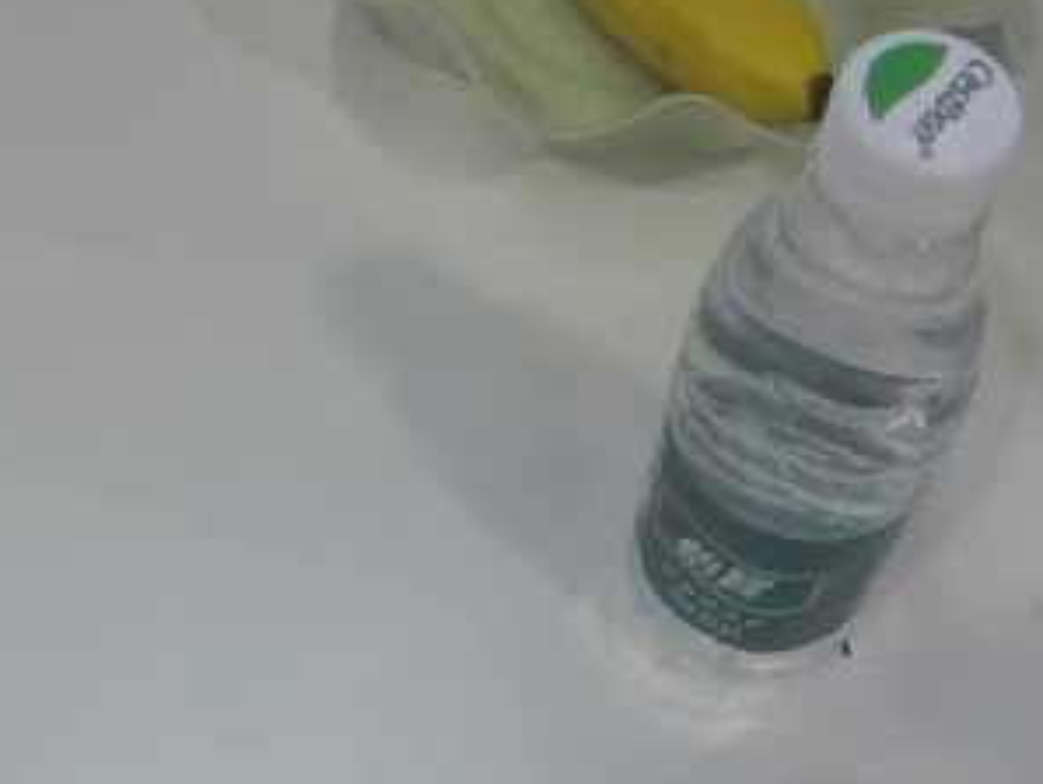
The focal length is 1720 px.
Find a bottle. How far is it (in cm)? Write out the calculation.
Location: (824, 383)
Edges: (696, 317), (966, 402)
Size in the image = √((966 - 696)² + (402 - 317)²) = 283 px
Actual size ≈ 5.5 cm
Depth = focal length × actual size / size in the image = 1720 × 5.5 / 283 = 33.4 cm
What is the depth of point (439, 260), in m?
0.468
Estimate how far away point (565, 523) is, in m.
0.440
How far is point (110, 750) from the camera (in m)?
0.397
